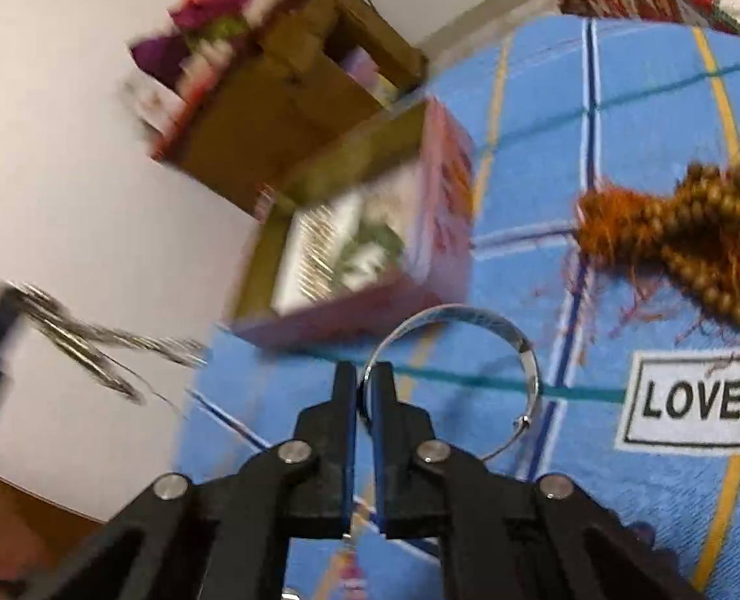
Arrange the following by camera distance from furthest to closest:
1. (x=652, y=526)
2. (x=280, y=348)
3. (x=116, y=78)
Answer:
(x=116, y=78) > (x=280, y=348) > (x=652, y=526)

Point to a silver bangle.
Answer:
[526, 356]

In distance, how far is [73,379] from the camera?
2.963 feet

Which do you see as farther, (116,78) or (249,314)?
(116,78)

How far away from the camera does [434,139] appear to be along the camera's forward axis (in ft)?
0.712

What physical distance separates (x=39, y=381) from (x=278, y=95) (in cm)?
109.8

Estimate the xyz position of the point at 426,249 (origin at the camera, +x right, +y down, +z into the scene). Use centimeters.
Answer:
(2.7, -2.4, 18.7)

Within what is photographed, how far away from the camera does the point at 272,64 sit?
0.958 m

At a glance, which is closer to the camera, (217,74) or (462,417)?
(462,417)

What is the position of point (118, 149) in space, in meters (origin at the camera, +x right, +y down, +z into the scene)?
(-0.898, -0.527, 1.142)

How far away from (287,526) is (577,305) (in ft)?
0.460

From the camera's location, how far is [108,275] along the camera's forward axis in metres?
1.052

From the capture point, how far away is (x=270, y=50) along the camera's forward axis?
36.65 inches

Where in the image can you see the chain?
[84,343]

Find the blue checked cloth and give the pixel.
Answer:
(662, 512)

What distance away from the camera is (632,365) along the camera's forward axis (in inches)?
4.85

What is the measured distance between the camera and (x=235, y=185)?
1.377 m

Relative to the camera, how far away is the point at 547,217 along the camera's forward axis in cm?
18.4

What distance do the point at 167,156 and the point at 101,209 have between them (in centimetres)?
33.5

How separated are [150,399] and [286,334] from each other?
1.035 metres
